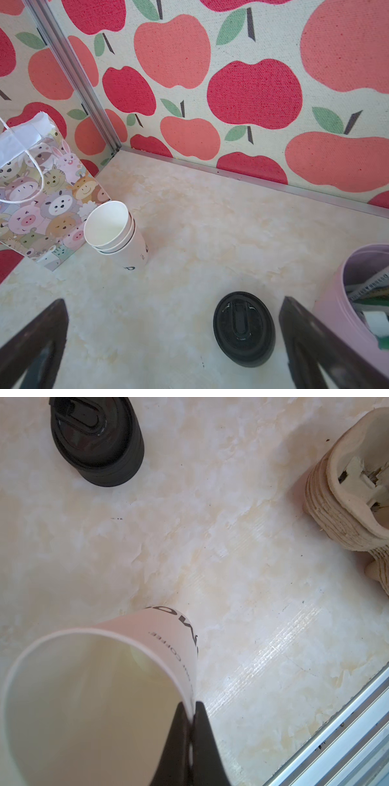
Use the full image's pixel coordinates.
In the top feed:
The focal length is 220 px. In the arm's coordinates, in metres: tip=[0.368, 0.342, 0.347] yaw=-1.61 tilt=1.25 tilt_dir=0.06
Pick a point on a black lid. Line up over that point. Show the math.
Black lid: at (244, 328)
Spot straight below the gripper: (230, 378)
Gap right in the image ≈ 0.033 m
Gap up in the image ≈ 0.050 m
Image right, in the arm's axes = (cos(yaw), sin(yaw)) = (cos(-1.61), sin(-1.61)) = (-0.039, -0.999)
Image up, in the arm's axes = (-sin(yaw), cos(yaw)) = (0.999, -0.039)
Move = gap right · image right + gap up · image up = 0.033 · (-0.039, -0.999) + 0.050 · (0.999, -0.039) = (0.049, -0.035) m
New position = tip + move = (0.368, 0.342) + (0.049, -0.035) = (0.417, 0.307) m
Length of the move = √(0.049² + (-0.035)²) = 0.060 m
Lined up already (within 0.02 m)? 0.060 ≥ 0.02, so no
